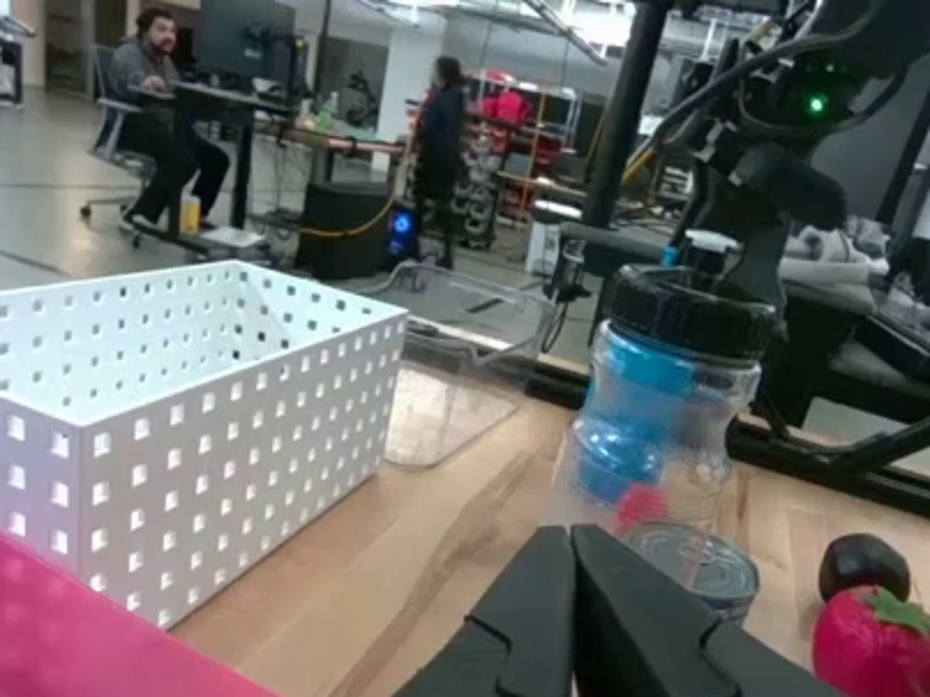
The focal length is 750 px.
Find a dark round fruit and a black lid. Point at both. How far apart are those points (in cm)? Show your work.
Dark round fruit: pixel (861, 561), depth ≈ 47.8 cm
Black lid: pixel (672, 308), depth ≈ 27.8 cm
Difference in the image plane ≈ 21.4 cm
Depth difference = 47.8 − 27.8 = 20.0 cm
Distance = √(difference in the image plane² + depth difference²) = √(21.4² + 20.0²) = 29.3 cm
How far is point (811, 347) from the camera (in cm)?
101.5
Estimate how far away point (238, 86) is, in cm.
395.7
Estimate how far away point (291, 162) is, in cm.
496.8
